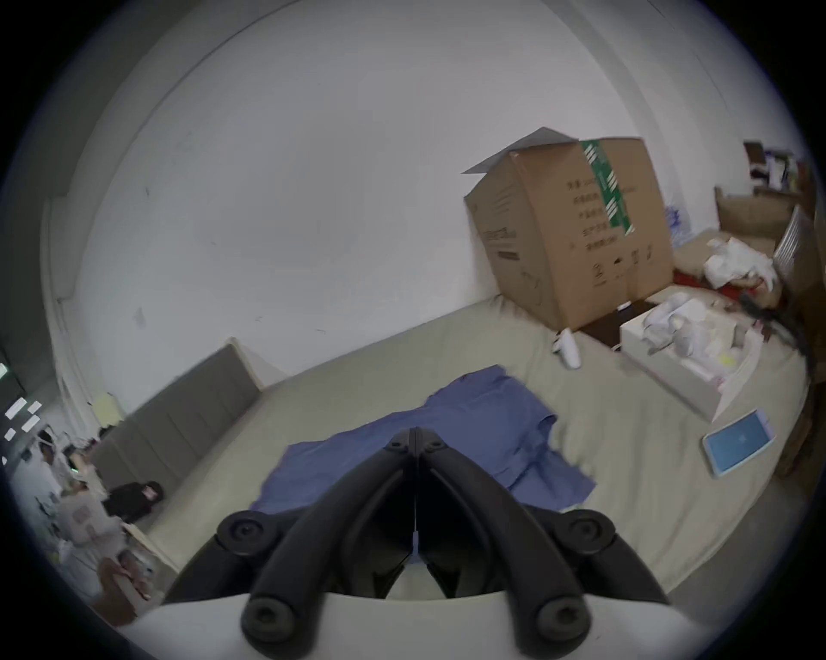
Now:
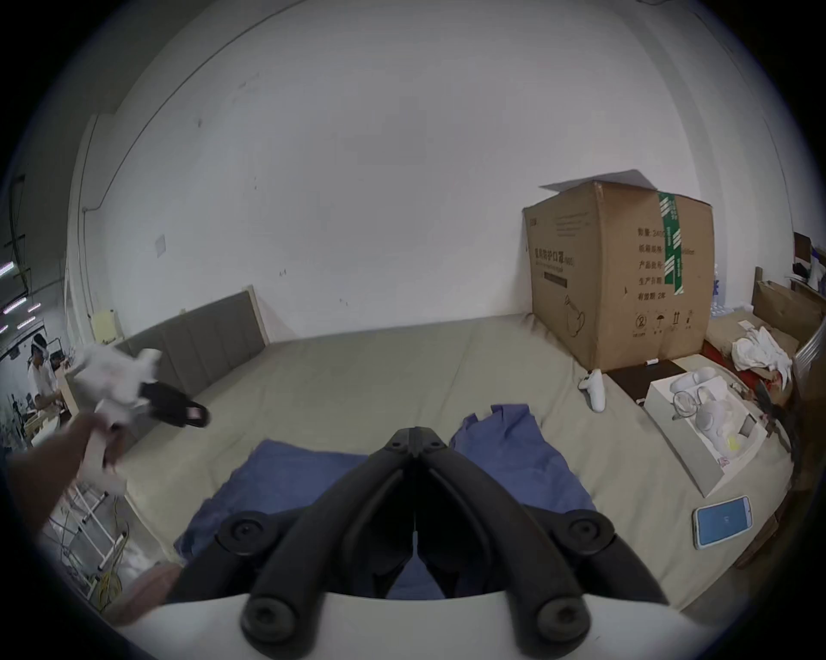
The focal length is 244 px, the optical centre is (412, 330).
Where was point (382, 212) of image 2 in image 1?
[335, 237]
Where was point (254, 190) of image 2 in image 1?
[213, 247]
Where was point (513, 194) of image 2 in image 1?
[451, 188]
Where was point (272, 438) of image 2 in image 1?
[279, 466]
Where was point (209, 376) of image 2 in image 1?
[214, 431]
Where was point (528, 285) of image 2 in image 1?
[489, 268]
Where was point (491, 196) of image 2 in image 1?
[431, 195]
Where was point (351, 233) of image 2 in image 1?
[311, 265]
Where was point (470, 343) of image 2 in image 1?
[445, 337]
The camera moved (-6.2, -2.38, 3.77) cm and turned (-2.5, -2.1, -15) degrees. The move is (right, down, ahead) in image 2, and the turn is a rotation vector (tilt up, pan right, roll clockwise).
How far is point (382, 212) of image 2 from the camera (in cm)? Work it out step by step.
In image 1: (335, 237)
Lens distortion: too large to triangulate
Depth ≈ 104.8 cm
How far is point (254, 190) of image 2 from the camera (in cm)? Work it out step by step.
In image 1: (213, 247)
Lens distortion: too large to triangulate
Depth ≈ 106.1 cm
